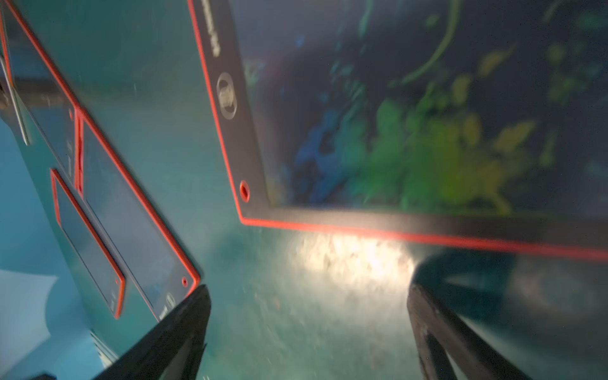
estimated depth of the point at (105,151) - 9.0in.
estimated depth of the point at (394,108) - 3.3in.
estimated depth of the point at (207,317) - 3.8in.
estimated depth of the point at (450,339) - 2.8in.
